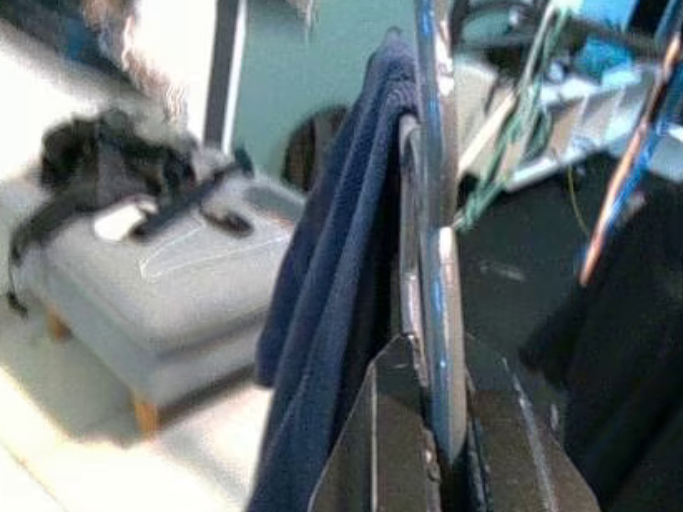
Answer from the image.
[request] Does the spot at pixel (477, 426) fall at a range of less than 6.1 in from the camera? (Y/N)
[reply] Y
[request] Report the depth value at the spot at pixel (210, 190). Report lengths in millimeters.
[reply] 1150 mm, roughly.
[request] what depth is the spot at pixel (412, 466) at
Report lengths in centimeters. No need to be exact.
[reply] Its depth is about 7 cm.
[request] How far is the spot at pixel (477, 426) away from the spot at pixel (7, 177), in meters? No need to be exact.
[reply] I get 1.20 m.
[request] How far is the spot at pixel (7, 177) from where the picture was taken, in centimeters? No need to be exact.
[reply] Somewhere near 113 cm.
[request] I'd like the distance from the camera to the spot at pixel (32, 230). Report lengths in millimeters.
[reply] 1026 mm.
